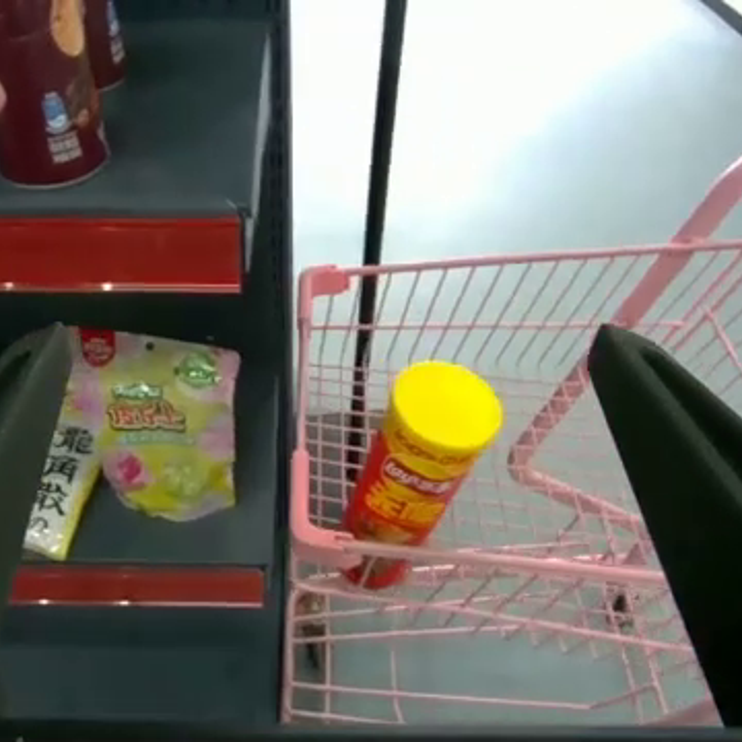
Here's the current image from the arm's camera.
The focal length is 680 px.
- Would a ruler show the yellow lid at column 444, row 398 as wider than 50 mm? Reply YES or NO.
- YES
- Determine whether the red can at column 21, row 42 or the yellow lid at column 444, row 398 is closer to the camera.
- the red can
